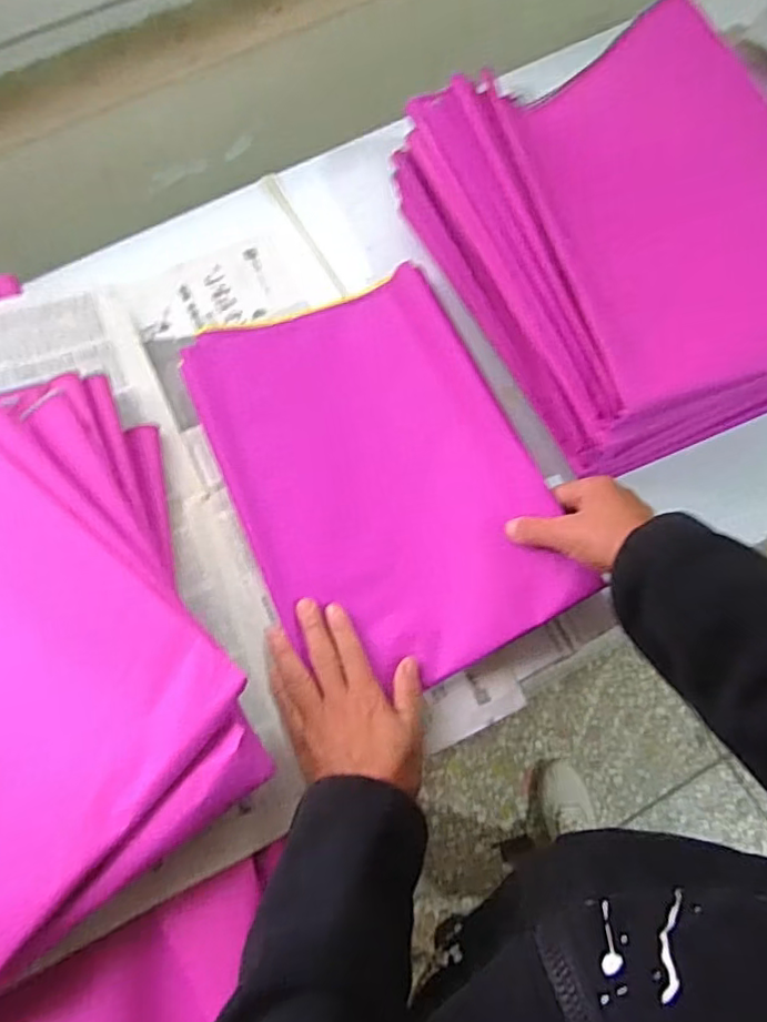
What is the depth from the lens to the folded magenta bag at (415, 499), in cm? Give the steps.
Edges: (286, 319), (472, 666)
Physical size across the view ≈ 33.9 cm
Size in pixels = √((472 - 286)² + (666 - 319)²) = 394 px
Focal length ≈ 660 px
Depth = focal length × physical size / size in pixels = 660 × 33.9 / 394 = 56.8 cm
